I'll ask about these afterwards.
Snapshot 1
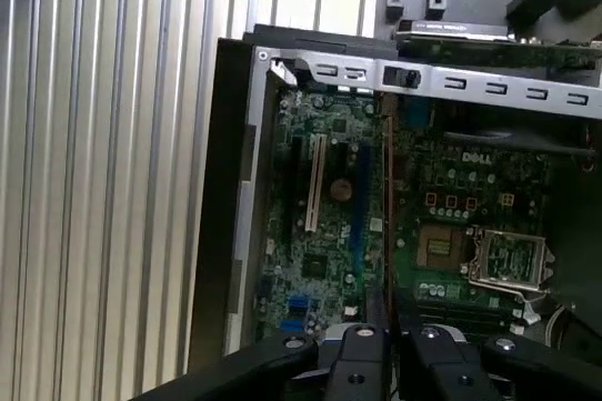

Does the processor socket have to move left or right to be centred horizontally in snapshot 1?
left

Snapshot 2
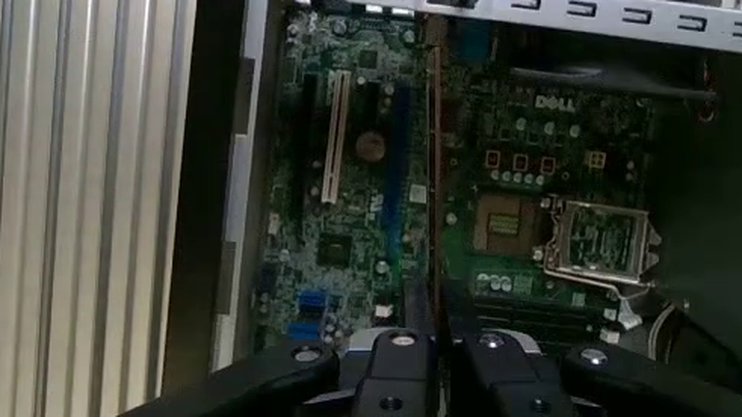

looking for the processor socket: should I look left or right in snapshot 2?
right

